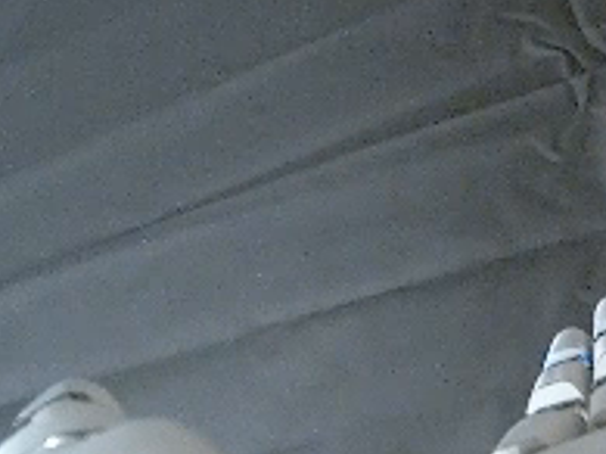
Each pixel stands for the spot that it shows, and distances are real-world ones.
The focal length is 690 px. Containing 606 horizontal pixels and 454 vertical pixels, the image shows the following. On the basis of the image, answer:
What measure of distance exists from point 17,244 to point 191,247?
0.15m

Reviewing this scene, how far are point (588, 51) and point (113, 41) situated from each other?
15.50 inches

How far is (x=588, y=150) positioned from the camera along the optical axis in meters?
0.47

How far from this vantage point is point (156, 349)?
591mm

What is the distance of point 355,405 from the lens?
1.695 feet

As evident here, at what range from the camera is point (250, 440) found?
547mm

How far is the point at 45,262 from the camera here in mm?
646

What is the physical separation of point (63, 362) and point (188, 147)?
182 mm

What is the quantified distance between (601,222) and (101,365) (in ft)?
1.31

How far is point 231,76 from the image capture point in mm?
602

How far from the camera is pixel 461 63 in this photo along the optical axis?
51.9cm

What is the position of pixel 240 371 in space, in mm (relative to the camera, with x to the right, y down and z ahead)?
(-40, 101, 559)

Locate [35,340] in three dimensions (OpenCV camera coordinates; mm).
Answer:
(-196, 84, 638)

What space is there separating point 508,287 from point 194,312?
0.24m

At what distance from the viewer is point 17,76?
0.69 m

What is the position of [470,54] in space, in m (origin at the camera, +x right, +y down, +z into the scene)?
(0.128, -0.121, 0.517)

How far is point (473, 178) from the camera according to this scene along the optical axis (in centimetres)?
50.2

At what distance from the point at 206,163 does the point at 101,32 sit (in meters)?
0.15
